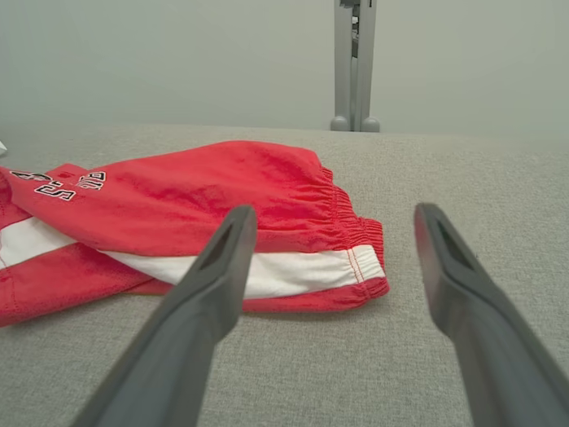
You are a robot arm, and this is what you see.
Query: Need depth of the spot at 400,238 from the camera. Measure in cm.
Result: Approximately 32.6 centimeters.
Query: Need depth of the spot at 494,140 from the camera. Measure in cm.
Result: Approximately 47.9 centimeters.
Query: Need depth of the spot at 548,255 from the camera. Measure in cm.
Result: Approximately 30.3 centimeters.
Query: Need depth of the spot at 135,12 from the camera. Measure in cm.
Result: Approximately 83.9 centimeters.
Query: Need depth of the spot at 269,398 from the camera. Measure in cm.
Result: Approximately 23.7 centimeters.
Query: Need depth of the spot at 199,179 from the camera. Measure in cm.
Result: Approximately 32.0 centimeters.
